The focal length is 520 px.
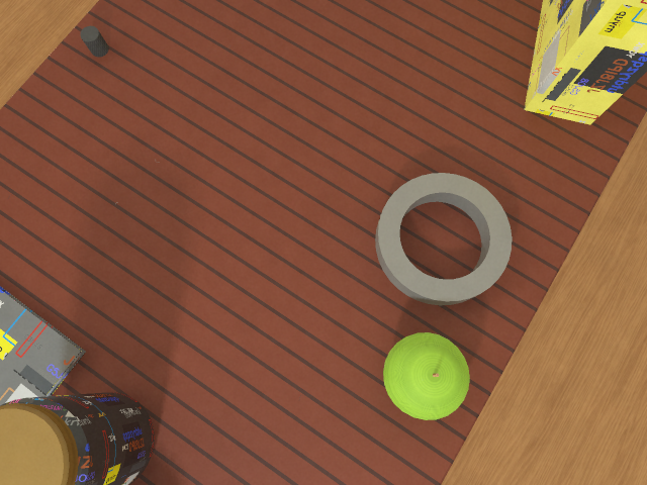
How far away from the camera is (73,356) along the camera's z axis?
42.2 cm

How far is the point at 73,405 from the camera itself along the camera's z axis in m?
0.315

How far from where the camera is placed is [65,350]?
0.423m

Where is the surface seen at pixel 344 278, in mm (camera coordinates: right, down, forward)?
(18, 31, 449)

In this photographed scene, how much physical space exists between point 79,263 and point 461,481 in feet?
2.774

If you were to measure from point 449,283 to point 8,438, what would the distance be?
318 millimetres

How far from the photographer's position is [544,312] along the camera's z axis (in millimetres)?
1075

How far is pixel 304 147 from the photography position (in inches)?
18.93

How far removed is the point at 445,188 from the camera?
44.5 centimetres

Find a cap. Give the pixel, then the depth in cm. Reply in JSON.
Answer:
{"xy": [94, 40], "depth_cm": 48.3}

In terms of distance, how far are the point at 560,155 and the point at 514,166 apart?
0.046 meters

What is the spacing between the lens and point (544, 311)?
107.5 centimetres

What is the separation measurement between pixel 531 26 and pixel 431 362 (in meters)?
0.357

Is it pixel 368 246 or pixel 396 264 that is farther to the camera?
pixel 368 246

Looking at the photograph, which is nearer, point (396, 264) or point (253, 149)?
point (396, 264)

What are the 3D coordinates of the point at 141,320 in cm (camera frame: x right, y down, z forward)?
(-15.5, 6.7, 43.9)

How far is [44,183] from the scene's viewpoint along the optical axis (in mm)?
471
